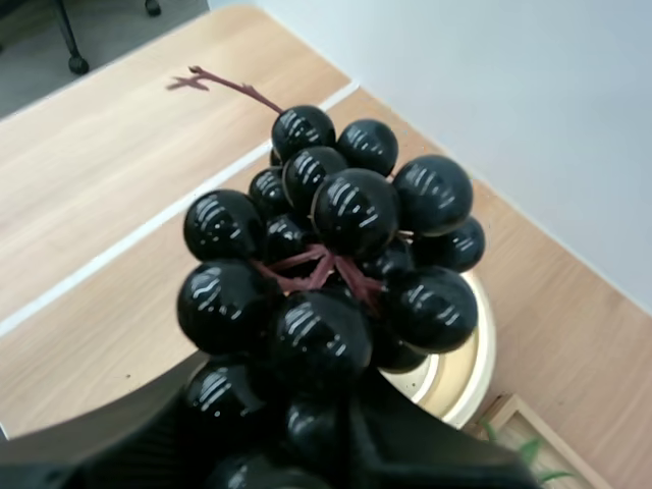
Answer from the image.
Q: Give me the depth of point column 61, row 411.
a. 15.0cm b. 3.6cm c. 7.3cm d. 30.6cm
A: d
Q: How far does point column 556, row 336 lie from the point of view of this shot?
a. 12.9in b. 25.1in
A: a
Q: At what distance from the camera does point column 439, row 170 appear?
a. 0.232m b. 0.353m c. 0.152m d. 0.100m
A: d
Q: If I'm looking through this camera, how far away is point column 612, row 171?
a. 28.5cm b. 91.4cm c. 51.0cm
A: a
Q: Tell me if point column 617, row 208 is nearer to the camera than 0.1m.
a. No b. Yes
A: a
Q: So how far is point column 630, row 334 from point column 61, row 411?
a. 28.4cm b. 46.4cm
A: b
